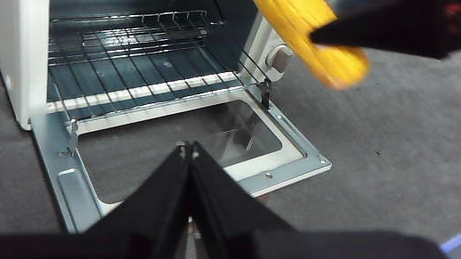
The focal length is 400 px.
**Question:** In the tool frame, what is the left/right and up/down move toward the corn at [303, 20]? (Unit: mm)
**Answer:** Right by 79 mm, up by 7 mm.

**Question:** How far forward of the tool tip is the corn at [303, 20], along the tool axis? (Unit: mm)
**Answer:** Approximately 175 mm.

